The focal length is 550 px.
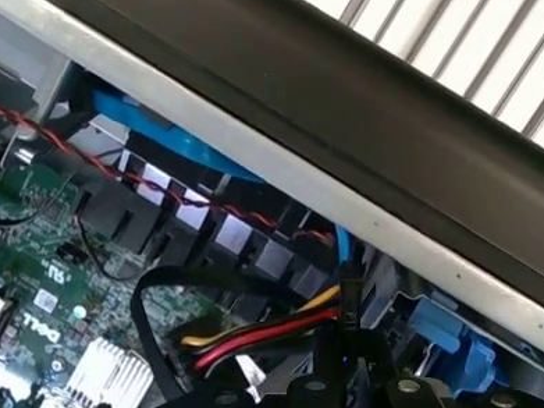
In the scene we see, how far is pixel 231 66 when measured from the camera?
154 millimetres

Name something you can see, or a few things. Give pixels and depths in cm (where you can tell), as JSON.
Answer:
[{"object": "thin red wire", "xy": [45, 132]}, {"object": "board", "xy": [3, 300], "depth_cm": 34.1}]

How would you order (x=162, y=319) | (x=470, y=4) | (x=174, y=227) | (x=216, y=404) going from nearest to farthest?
(x=216, y=404) < (x=174, y=227) < (x=470, y=4) < (x=162, y=319)

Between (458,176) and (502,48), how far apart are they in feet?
0.626

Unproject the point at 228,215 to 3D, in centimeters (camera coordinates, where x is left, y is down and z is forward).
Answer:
(1.8, 0.5, 23.5)

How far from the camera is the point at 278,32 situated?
15.1 cm

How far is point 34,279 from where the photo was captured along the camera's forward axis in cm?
35.1

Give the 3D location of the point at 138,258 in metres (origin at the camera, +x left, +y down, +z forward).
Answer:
(0.080, 0.033, 0.336)

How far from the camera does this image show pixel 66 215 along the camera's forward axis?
34.0 cm

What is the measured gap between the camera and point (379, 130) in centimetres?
15.0

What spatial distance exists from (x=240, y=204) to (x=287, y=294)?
0.046 m

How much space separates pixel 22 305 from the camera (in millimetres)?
356

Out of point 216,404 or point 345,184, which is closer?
point 216,404

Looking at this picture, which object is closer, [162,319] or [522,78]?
[522,78]

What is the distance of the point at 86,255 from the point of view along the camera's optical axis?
0.340 m

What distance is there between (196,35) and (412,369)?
0.126 metres

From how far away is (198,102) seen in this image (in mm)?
158

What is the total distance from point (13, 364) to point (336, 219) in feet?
0.971
